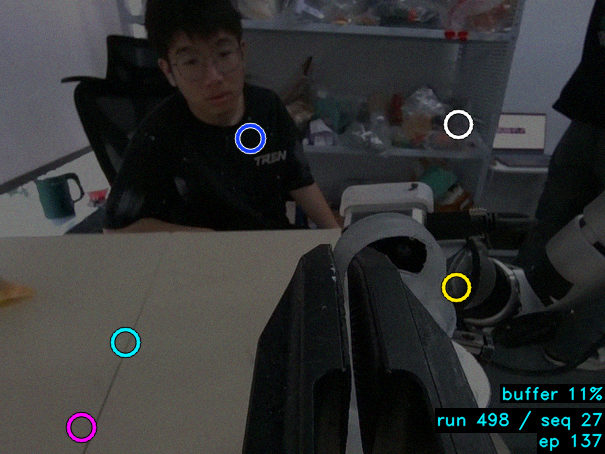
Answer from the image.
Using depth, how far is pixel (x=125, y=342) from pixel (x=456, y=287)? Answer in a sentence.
Measured point to point, pixel (x=125, y=342) and pixel (x=456, y=287) are 37.3 centimetres apart.
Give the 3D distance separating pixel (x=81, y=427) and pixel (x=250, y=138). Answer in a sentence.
A straight line from pixel (x=81, y=427) to pixel (x=250, y=138) would be 70.4 centimetres long.
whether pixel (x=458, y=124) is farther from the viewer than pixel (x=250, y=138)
Yes.
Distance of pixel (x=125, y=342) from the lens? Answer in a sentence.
The camera is separated from pixel (x=125, y=342) by 43.8 centimetres.
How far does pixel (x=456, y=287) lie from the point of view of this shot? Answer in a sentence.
Along the camera's viewing axis, pixel (x=456, y=287) is 28.5 centimetres out.
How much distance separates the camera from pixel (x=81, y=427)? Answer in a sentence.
From where the picture was taken, pixel (x=81, y=427) is about 34.0 centimetres away.
